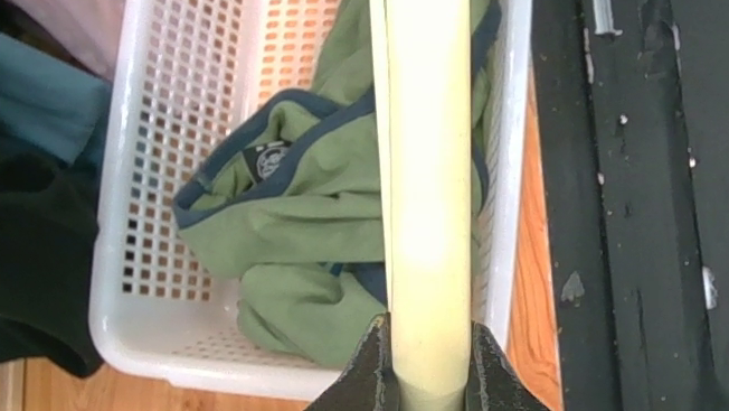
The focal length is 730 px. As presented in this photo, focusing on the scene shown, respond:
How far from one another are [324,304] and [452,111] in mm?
350

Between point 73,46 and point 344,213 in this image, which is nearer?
point 344,213

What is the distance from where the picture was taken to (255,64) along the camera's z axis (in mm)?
590

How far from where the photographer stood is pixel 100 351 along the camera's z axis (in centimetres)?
46.5

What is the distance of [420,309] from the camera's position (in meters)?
0.102

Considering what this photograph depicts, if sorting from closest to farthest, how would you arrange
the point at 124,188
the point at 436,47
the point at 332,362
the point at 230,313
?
1. the point at 436,47
2. the point at 332,362
3. the point at 124,188
4. the point at 230,313

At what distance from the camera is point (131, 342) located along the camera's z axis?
18.47 inches

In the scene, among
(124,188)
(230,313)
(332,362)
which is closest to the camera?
(332,362)

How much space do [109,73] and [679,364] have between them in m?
0.436

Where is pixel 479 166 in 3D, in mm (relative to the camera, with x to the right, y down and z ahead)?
(73, -24, 456)

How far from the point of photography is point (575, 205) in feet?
1.644

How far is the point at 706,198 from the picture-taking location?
1.514 ft

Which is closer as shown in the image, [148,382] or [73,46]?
[73,46]

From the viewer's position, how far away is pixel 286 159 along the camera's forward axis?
1.579 ft

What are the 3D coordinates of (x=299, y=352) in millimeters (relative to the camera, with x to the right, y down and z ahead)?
(-38, 88, 438)

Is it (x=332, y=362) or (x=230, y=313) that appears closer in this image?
(x=332, y=362)

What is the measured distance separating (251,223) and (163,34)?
6.28 inches

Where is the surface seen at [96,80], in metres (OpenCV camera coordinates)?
(-0.182, -0.085, 0.526)

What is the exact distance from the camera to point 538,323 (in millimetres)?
488

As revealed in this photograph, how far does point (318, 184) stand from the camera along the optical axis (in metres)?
0.467

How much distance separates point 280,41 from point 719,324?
0.384 meters

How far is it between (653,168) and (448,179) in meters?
0.423

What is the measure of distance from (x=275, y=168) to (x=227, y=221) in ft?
0.155
